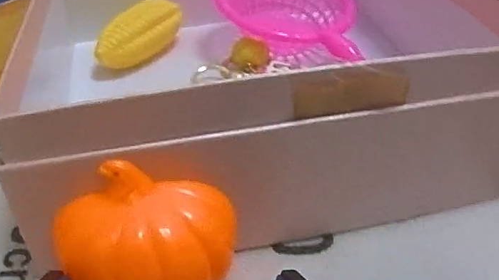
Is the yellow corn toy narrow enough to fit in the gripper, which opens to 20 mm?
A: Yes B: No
B
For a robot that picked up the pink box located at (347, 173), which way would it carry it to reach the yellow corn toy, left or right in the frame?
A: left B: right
A
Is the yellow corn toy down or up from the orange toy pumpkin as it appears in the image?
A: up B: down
A
